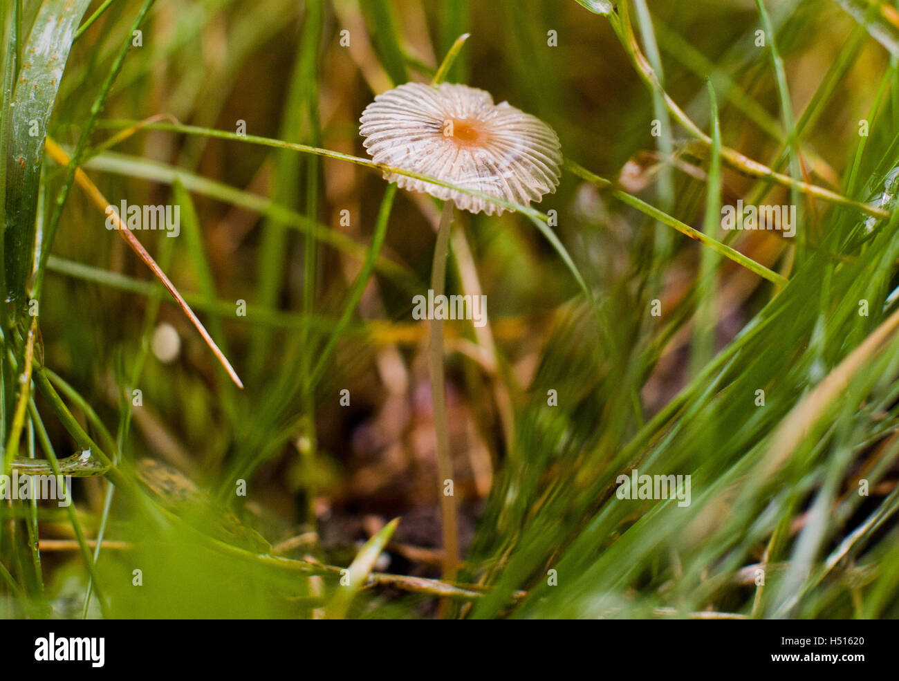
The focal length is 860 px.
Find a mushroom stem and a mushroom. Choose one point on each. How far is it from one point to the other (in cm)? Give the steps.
Mushroom stem: at (441, 401), depth ≈ 8.7 cm
Mushroom: at (462, 162), depth ≈ 7.9 cm
Offset across the image ≈ 2.3 cm
Depth offset = 8.7 - 7.9 = 0.8 cm
Total distance = sqrt(offset across the image^2 + depth offset^2) = sqrt(2.3^2 + 0.8^2) = 2.4 cm
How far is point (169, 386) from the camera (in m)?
0.117
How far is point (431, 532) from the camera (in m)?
0.108
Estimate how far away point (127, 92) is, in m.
0.118
